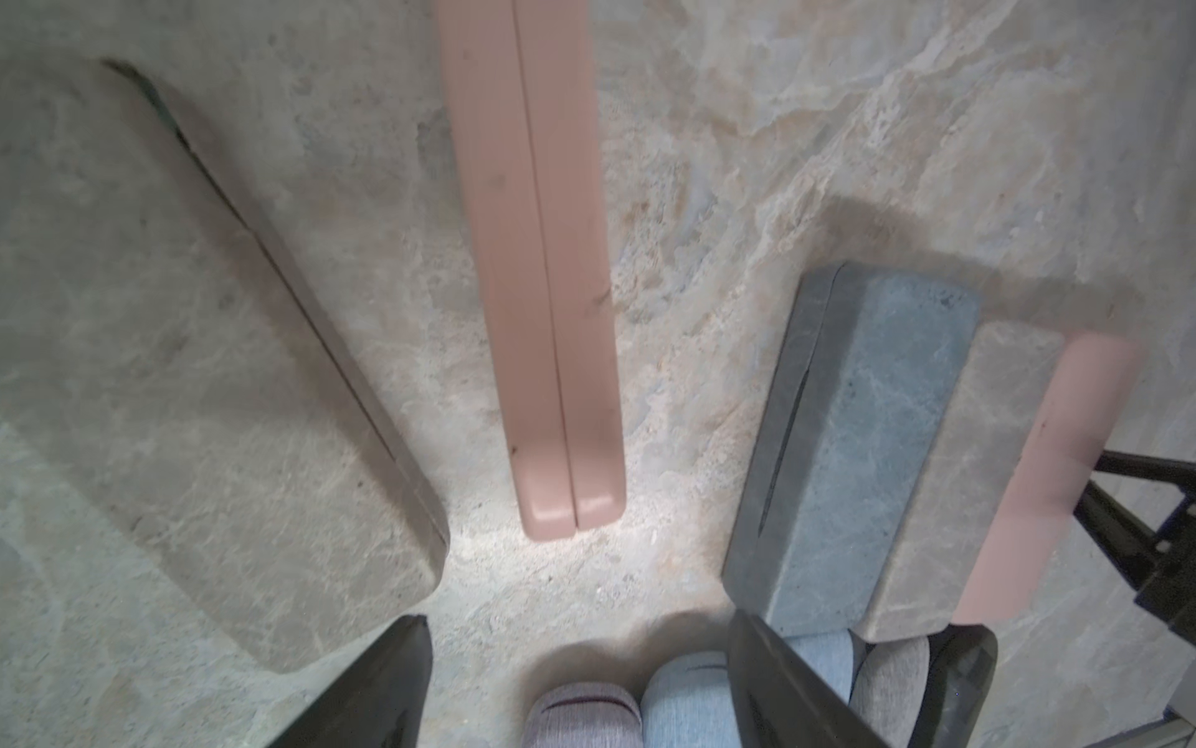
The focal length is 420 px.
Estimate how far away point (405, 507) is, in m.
0.138
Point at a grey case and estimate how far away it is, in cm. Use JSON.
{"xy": [882, 328], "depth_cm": 16.7}
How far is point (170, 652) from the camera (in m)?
0.160
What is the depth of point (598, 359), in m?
0.098
